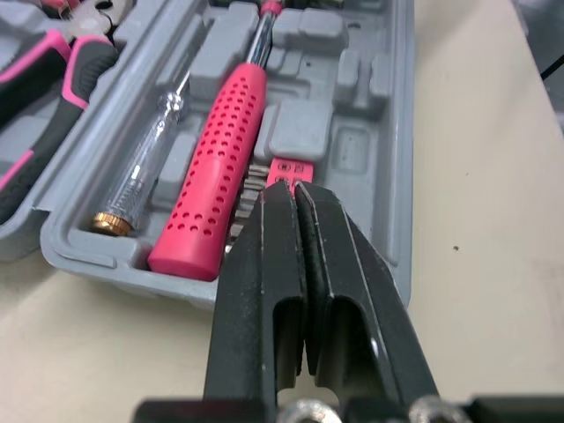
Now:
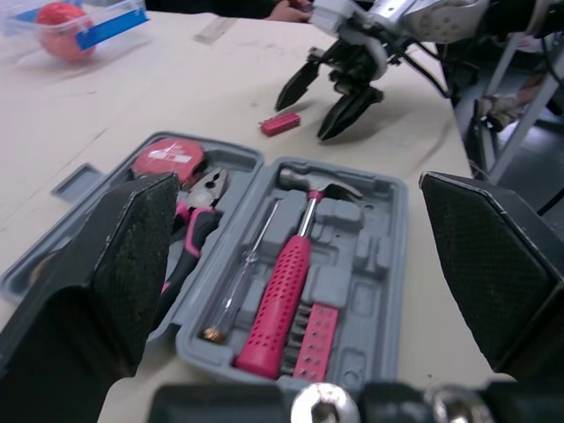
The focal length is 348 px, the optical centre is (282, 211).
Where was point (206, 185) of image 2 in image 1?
[98, 6]
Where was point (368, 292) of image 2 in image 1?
[359, 139]
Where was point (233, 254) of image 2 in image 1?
[139, 97]
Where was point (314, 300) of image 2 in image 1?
[273, 152]
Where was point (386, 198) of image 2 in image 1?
[379, 10]
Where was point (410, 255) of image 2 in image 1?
[418, 83]
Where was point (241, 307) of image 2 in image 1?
[160, 177]
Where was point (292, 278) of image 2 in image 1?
[237, 125]
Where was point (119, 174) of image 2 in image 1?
out of view
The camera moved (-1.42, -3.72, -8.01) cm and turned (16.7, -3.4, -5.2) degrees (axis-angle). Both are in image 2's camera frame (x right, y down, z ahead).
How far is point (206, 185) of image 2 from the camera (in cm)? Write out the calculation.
Same point in image 1: (98, 6)
Lens distortion: small
With the camera's turn undone = (98, 6) rotated by (-16.7, 3.4, 5.2) degrees = (155, 117)
Disparity in y = 117 - 185 = -68 px
Pixels from centre = 117 - 211 = -94 px
Depth = (focal length * move down - pixels from centre * move ahead) / disparity = (348 * (-3.72) - (-94) * (-8.01)) / (-68) = (-1294.56 - 752.94) / (-68) = -2047.5 / (-68) = 30.1 cm
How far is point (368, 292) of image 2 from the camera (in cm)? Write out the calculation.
Same point in image 1: (359, 139)
Lens distortion: small
With the camera's turn undone = (359, 139) rotated by (-16.7, 3.4, 5.2) degrees = (381, 249)
Disparity in y = 249 - 292 = -43 px
Pixels from centre = 249 - 211 = 38 px
Depth = (focal length * move down - pixels from centre * move ahead) / disparity = (348 * (-3.72) - 38 * (-8.01)) / (-43) = (-1294.56 - (-304.38)) / (-43) = -990.18 / (-43) = 23.0 cm
